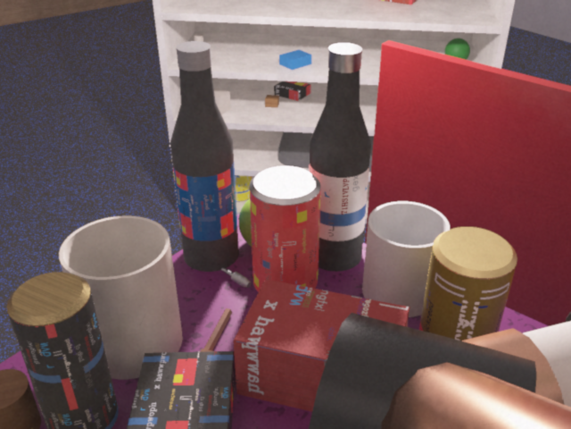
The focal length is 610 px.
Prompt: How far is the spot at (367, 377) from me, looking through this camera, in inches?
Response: In this image, the depth of the spot at (367, 377) is roughly 12.8 inches.

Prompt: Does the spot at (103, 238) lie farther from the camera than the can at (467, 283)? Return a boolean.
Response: true

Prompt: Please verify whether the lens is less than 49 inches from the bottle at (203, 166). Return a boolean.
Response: true

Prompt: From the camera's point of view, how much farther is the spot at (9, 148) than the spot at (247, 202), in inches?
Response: Seen from the camera, the spot at (9, 148) lies further off than the spot at (247, 202) by about 59.1 inches.

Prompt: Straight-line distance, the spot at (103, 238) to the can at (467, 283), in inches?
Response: Straight-line distance, the spot at (103, 238) to the can at (467, 283): 12.2 inches.

